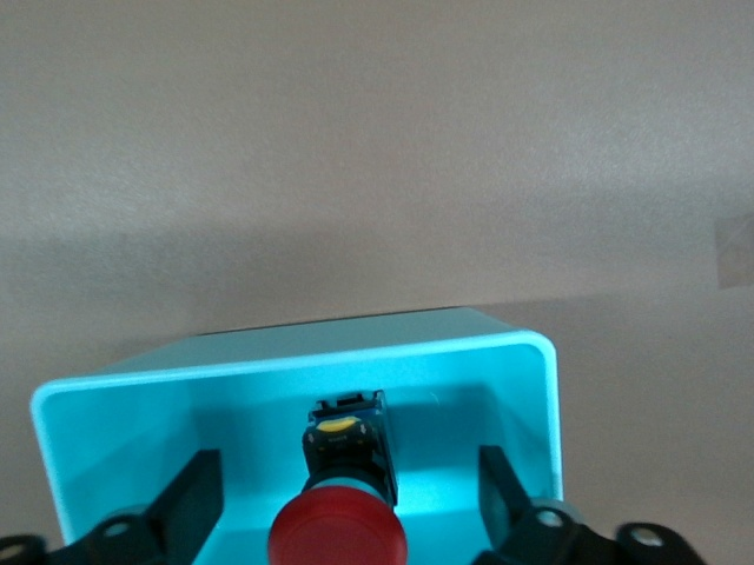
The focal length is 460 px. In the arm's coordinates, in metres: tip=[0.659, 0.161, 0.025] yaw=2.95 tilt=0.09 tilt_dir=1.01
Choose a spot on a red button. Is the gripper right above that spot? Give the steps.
Red button: at (337, 533)
Going straight down, the gripper lands at: (352, 460)
Error right in the image: about 0.001 m
Error up in the image: about 0.007 m (measured in the arm's xy plane; from this camera angle, the point appears below the landing spot)
Image right, in the arm's axes = (cos(yaw), sin(yaw)) = (cos(2.95), sin(2.95)) = (-0.982, 0.190)
Image up, in the arm's axes = (-sin(yaw), cos(yaw)) = (-0.190, -0.982)
Move = error right * image right + error up * image up = 0.001 * (-0.982, 0.190) + 0.007 * (-0.190, -0.982) = (-0.002, -0.007) m
New position = tip + move = (0.659, 0.161) + (-0.002, -0.007) = (0.657, 0.154) m
Length of the move = sqrt((-0.002)^2 + (-0.007)^2) = 0.007 m
Lined up (within 0.02 m)? 0.007 < 0.02, so yes
